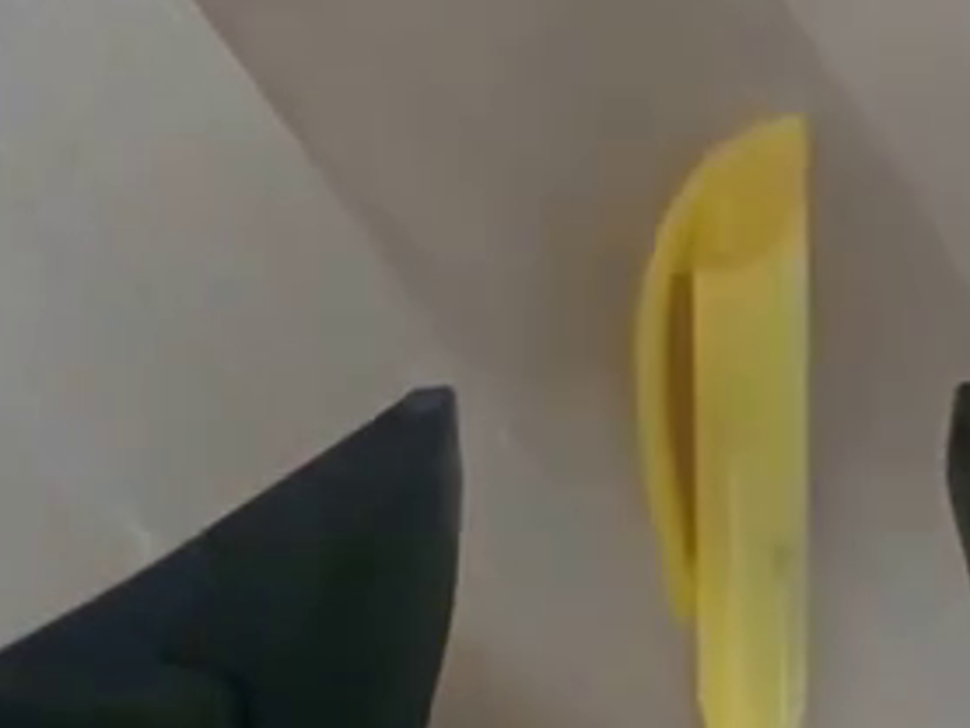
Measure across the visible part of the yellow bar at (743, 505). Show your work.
True span ≈ 1.7 cm
Opposite edges: (649, 505), (807, 505)
Span in pixels = 807 - 649 = 158 px
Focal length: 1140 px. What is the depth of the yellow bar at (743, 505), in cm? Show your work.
Distance = focal length × true span / span in pixels = 1140 × 1.7 / 158 = 12.3 cm
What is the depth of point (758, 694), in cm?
12.6
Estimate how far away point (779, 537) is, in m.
0.12
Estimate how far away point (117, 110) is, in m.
0.12
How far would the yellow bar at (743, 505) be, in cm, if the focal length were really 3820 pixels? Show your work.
Distance = focal length × true span / span in pixels = 3820 × 1.7 / 158 = 41.1 cm
